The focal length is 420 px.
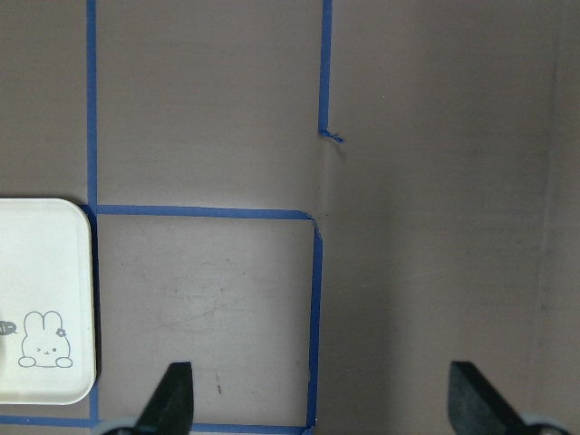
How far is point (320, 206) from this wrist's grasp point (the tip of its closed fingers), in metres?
0.293

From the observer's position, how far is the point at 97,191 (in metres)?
0.443

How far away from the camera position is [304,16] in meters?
0.428

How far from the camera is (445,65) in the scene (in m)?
0.431

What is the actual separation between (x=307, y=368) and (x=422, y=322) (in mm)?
134

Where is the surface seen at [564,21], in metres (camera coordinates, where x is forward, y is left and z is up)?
(0.427, -0.278, 0.203)

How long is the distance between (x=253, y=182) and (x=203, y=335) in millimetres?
174

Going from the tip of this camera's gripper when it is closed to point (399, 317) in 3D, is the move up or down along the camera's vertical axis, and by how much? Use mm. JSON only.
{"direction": "down", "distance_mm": 49}

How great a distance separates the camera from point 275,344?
0.456m

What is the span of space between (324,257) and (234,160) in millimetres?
140

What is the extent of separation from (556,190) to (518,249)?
73mm

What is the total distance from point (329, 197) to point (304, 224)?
0.039 m

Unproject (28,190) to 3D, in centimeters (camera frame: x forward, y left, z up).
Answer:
(44.3, 27.8, 3.0)

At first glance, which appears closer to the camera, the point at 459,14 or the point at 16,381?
the point at 459,14

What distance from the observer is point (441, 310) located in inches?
17.82

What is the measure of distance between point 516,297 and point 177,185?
0.381 meters

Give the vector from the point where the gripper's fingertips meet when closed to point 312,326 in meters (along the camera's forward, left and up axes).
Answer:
(0.294, -0.009, -0.059)

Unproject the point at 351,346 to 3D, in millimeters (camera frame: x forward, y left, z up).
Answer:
(456, -64, -138)

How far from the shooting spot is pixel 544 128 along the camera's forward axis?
43.6cm

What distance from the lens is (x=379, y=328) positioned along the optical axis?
0.454 m

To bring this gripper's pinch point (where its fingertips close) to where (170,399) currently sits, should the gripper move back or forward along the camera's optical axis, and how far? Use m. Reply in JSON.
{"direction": "back", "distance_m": 0.041}

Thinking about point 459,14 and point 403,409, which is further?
point 403,409

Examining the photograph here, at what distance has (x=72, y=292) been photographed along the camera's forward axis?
0.450 metres

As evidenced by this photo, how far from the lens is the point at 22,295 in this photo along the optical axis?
0.451 meters

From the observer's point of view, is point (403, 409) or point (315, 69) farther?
point (403, 409)
